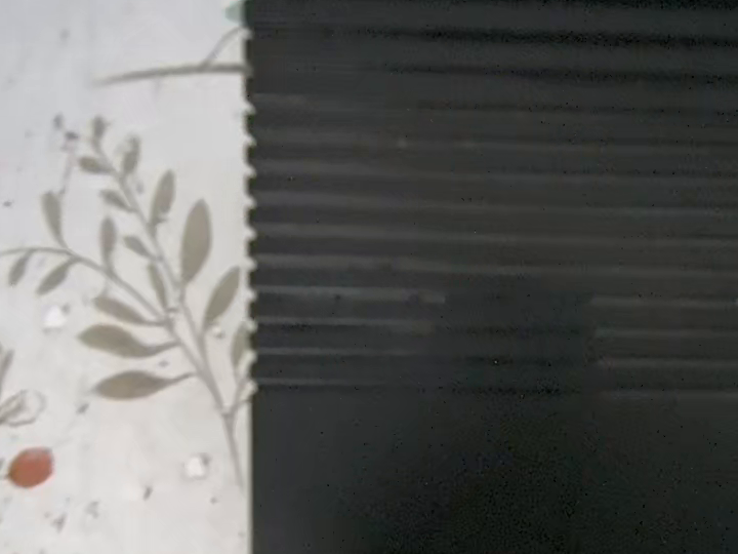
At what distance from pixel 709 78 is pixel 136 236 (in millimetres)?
87

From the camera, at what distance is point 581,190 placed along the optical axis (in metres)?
0.075

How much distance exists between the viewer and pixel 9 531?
124 mm

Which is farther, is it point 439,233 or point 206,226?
point 206,226

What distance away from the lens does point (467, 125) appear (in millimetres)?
79

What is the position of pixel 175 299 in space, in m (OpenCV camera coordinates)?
(-0.028, 0.004, 0.119)

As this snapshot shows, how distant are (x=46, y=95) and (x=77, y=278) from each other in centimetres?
2.7

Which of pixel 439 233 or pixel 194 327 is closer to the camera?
pixel 439 233

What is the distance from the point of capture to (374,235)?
0.080 metres

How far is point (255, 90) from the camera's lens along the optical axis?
0.084m

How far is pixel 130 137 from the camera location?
0.123 metres

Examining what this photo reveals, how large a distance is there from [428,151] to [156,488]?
7.0 centimetres

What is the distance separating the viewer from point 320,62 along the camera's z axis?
0.083m

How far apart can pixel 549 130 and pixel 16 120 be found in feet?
0.292

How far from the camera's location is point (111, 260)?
0.122m

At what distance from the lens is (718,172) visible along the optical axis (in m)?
0.072

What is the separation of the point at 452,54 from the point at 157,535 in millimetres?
82

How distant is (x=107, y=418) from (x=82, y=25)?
0.185 feet

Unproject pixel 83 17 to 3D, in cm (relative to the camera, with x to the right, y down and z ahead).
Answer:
(-4.0, -3.5, 12.7)

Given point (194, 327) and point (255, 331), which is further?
point (194, 327)

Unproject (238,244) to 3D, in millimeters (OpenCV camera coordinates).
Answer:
(-18, -4, 116)
